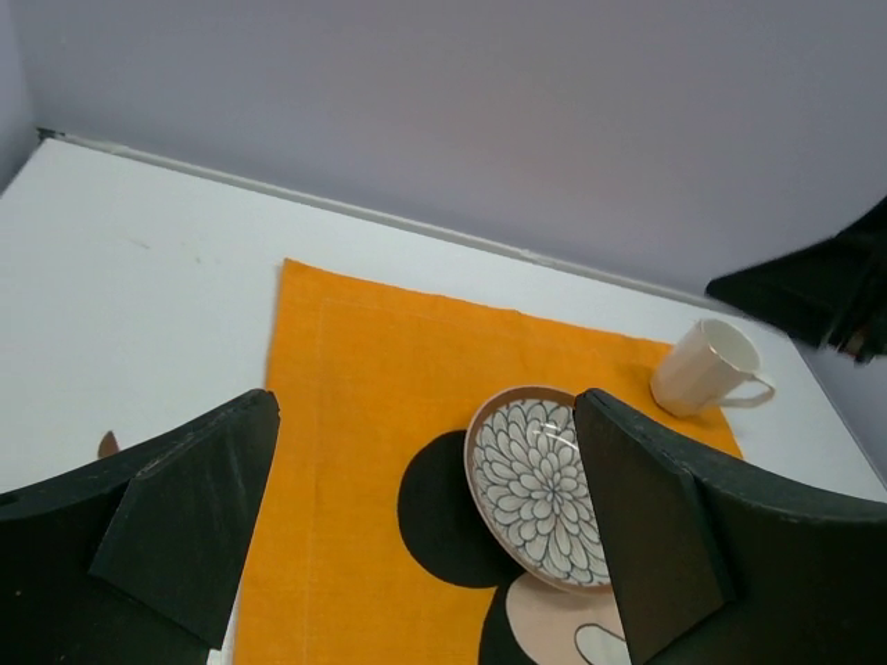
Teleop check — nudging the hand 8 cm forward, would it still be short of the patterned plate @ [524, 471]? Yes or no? yes
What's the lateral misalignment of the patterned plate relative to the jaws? 8 cm to the right.
